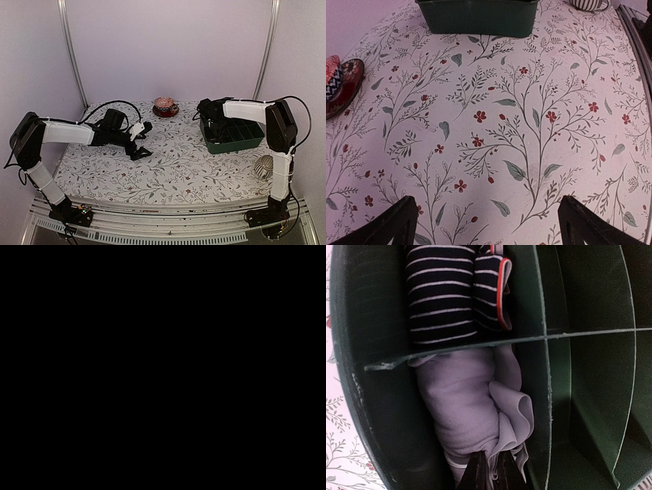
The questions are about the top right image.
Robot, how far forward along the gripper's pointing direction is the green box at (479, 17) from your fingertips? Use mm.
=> 261 mm.
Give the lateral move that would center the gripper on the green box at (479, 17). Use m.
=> Left 0.015 m.
